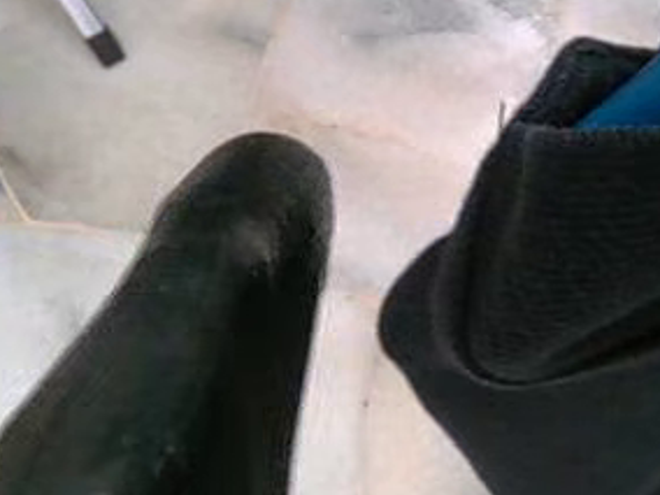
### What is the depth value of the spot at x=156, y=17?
Maybe 94.5 centimeters.

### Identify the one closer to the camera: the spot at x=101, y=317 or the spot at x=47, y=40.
The spot at x=101, y=317 is nearer.

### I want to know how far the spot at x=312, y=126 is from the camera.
It's about 87.5 centimeters away.

